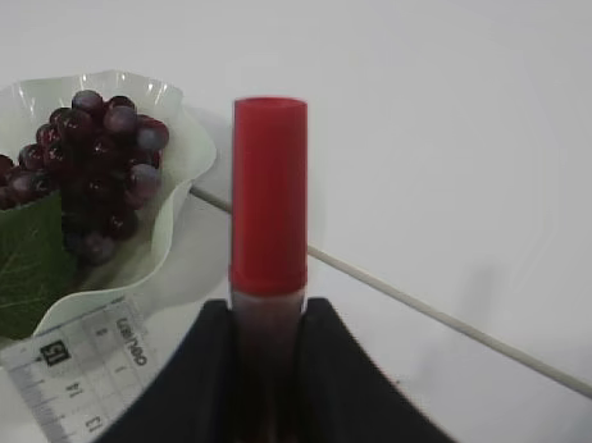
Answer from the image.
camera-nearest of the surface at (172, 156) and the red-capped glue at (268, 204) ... The red-capped glue at (268, 204)
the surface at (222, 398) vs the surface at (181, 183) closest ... The surface at (222, 398)
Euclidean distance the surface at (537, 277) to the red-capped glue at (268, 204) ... 23 cm
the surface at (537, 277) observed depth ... 29 cm
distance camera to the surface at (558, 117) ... 36 cm
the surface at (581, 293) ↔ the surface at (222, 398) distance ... 23 cm
